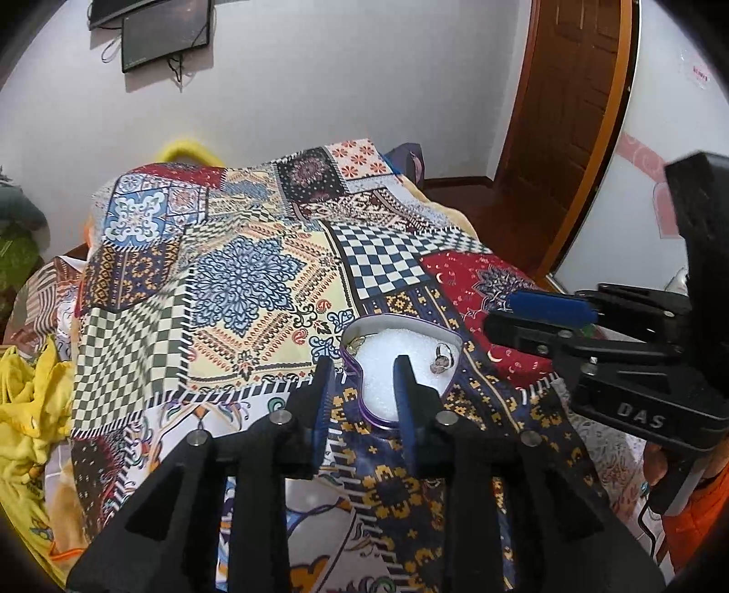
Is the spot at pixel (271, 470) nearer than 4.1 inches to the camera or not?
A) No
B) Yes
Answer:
B
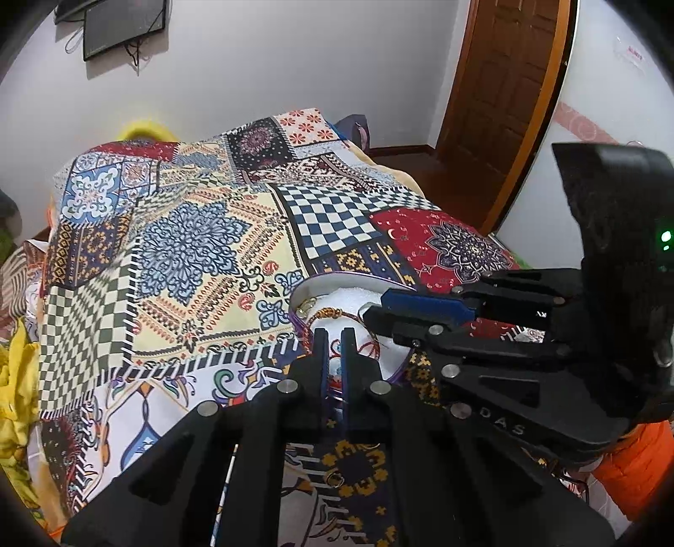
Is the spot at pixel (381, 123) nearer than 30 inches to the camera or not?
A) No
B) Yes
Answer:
A
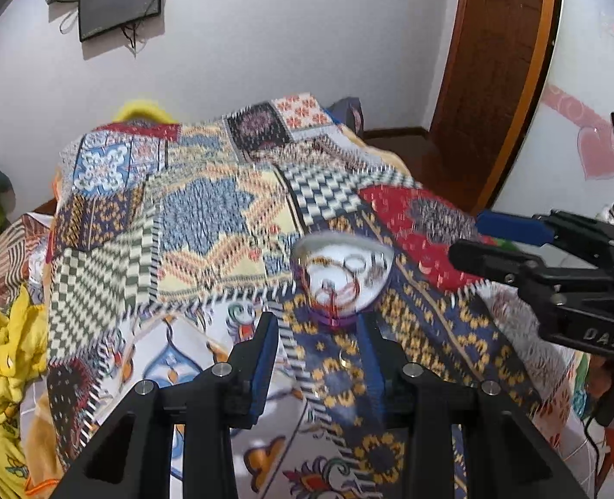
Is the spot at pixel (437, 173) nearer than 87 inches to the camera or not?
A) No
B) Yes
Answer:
B
